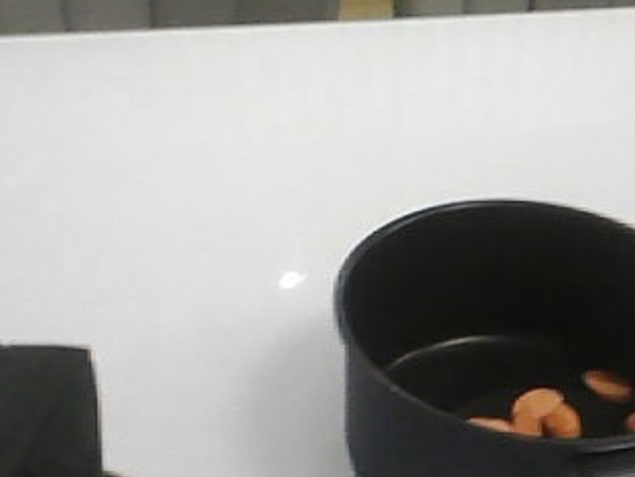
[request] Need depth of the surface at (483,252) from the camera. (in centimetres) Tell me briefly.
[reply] Maybe 50.4 cm.
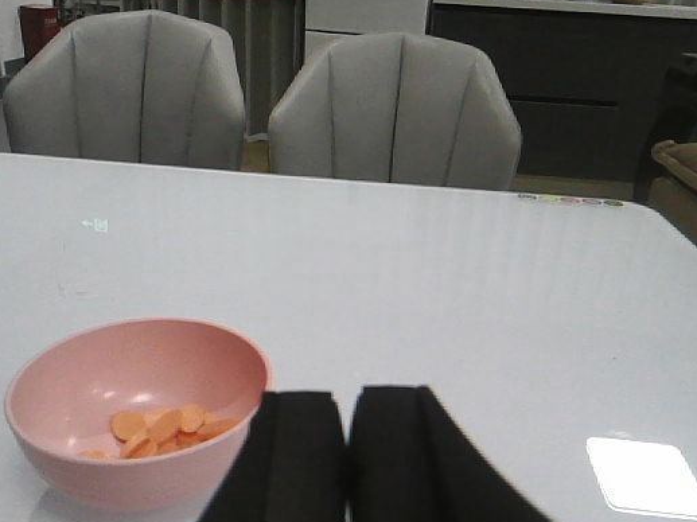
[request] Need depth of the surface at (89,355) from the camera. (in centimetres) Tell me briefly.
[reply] Maybe 39.6 cm.
